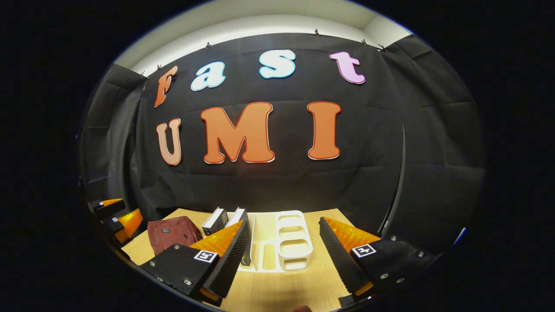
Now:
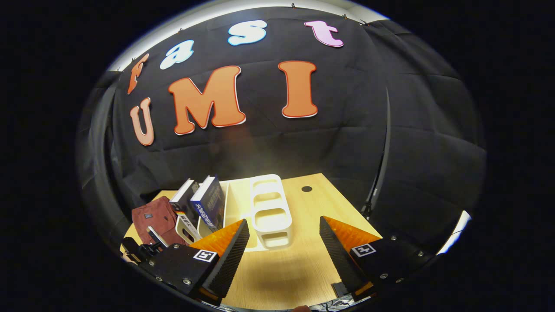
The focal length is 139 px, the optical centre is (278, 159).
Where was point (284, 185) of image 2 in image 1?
[306, 220]
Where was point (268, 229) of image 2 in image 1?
[290, 255]
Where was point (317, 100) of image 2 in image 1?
[339, 142]
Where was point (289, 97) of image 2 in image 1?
[315, 139]
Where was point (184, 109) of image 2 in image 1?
[216, 139]
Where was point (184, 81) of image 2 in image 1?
[216, 110]
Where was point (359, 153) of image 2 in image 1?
[374, 190]
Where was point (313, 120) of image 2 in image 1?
[335, 161]
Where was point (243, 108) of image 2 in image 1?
[273, 147]
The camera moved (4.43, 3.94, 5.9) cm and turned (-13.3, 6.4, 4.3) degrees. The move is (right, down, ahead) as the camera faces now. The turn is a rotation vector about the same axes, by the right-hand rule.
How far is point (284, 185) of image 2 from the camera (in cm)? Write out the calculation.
Match in image 1: (306, 220)
Lens distortion: too large to triangulate
Depth by eye ≈ 75.7 cm
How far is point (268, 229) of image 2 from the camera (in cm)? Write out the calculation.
Match in image 1: (290, 255)
Lens distortion: too large to triangulate
Depth by eye ≈ 30.0 cm
